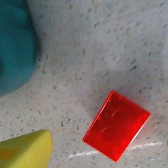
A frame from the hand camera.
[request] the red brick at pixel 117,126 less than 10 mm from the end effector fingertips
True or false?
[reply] false
